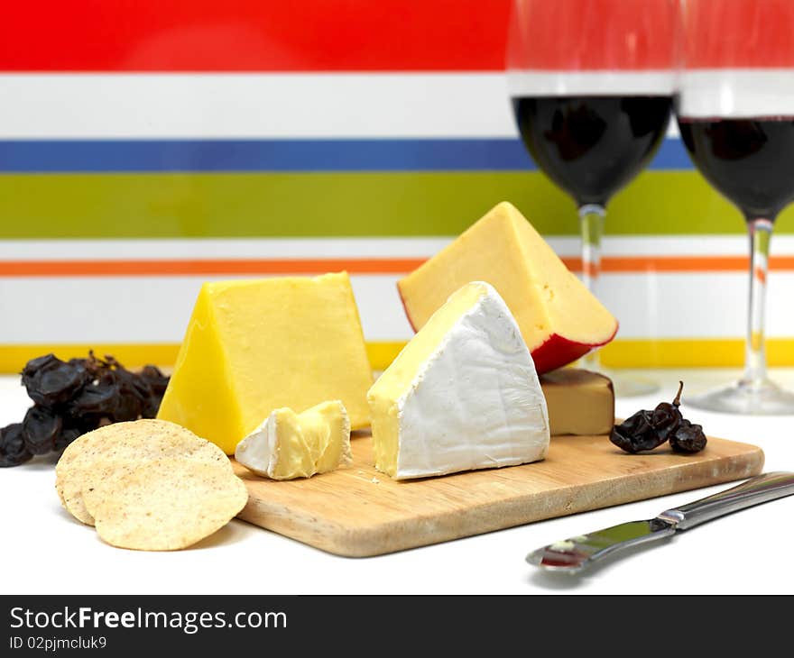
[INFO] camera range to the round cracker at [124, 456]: 0.74 m
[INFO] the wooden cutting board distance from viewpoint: 0.72 m
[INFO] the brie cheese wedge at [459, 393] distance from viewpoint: 0.76 m
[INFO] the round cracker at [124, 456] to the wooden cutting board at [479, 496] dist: 0.14 m
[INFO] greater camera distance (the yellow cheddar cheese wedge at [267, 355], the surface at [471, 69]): the surface at [471, 69]
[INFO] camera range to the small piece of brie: 0.75 m
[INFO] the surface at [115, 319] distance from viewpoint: 1.11 m
